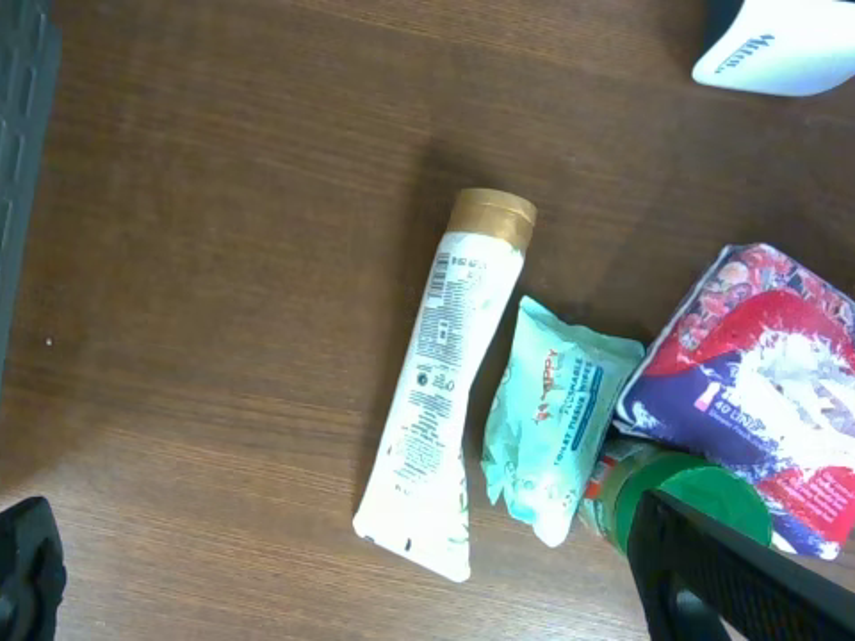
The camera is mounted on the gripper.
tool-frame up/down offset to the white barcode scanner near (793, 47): 7 centimeters up
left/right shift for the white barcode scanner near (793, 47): 25 centimeters right
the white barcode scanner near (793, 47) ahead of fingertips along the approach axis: 28 centimeters
